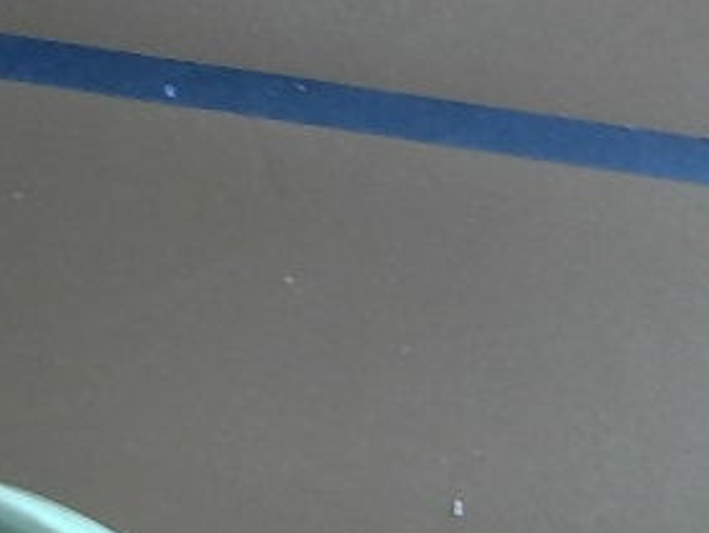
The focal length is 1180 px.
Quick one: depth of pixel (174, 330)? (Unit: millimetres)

243 millimetres

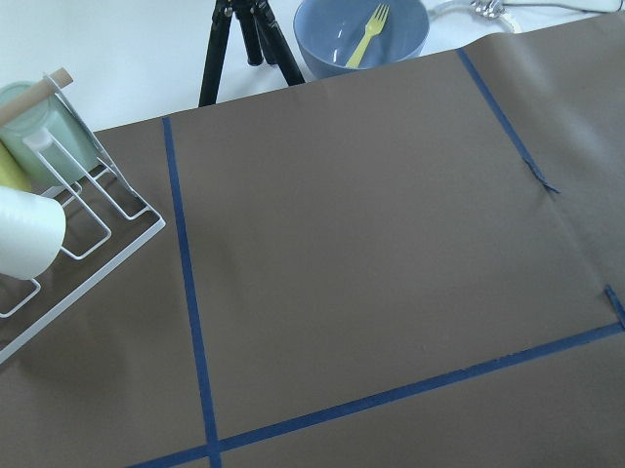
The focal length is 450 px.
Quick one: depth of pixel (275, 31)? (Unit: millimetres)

572 millimetres

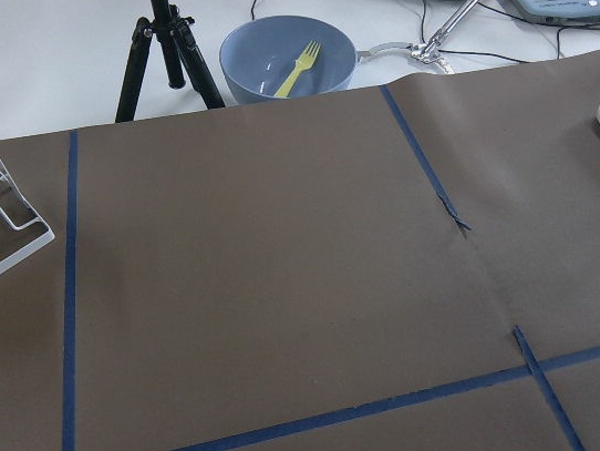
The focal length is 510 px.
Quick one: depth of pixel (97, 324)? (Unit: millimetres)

471 millimetres

